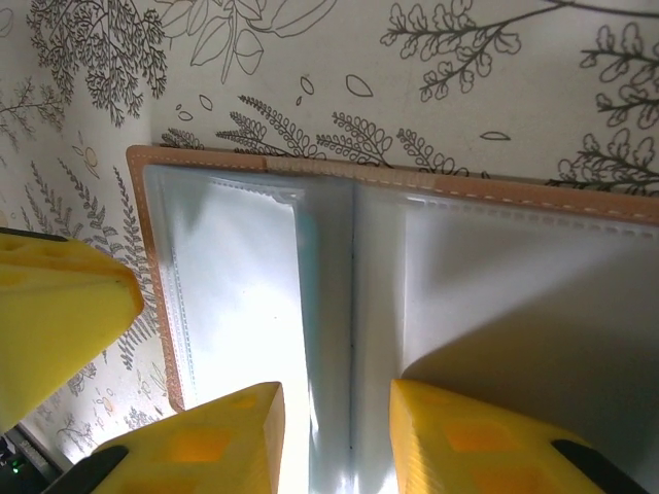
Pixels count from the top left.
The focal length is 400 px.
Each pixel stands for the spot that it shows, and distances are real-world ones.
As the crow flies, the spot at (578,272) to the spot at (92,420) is 28 centimetres.
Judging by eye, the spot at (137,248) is 15 centimetres from the camera.
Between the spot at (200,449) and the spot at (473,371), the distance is 6 centimetres.
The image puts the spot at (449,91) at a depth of 7 centimetres.
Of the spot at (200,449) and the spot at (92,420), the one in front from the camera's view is the spot at (200,449).
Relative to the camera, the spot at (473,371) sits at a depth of 8 centimetres.
